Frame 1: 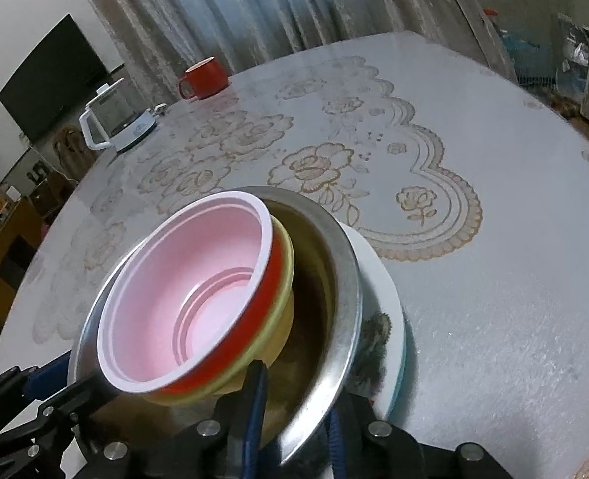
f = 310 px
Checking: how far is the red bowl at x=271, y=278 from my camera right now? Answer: 124 millimeters
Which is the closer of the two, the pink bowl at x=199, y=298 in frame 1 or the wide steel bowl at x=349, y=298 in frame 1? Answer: the wide steel bowl
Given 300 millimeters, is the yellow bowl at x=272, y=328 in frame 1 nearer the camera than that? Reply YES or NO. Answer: YES
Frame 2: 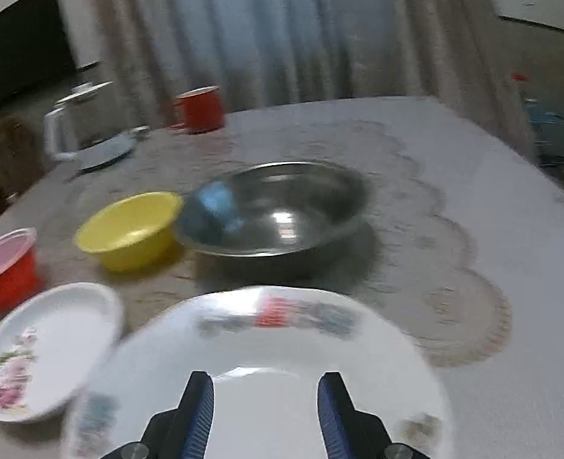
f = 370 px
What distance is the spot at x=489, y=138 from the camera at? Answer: 550 millimeters
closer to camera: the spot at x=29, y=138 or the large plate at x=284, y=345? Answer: the large plate at x=284, y=345
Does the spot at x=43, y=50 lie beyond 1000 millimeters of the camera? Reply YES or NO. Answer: YES
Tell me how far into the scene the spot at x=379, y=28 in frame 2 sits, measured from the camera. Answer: 1622 millimeters
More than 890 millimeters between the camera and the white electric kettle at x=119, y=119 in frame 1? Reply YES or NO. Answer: NO
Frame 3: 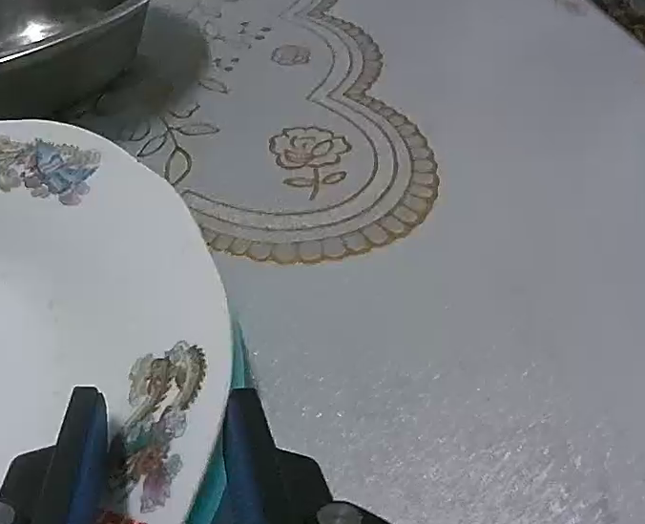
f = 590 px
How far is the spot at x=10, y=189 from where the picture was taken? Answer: 167 millimeters
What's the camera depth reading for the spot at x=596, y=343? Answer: 181 millimeters
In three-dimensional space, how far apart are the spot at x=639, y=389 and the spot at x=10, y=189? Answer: 216 millimeters
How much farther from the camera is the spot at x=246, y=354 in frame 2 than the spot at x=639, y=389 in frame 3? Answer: 50 millimeters
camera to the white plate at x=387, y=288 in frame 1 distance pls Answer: 144 millimeters
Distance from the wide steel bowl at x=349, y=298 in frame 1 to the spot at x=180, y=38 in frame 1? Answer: 1984 millimeters
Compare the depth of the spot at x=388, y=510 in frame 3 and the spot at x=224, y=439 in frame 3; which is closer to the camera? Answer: the spot at x=224, y=439 in frame 3
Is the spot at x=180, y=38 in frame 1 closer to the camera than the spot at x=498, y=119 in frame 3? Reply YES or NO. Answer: NO
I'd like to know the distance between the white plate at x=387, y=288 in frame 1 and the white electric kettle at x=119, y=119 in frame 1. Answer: 756 millimeters
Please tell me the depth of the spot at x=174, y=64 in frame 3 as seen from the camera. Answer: 281 millimeters
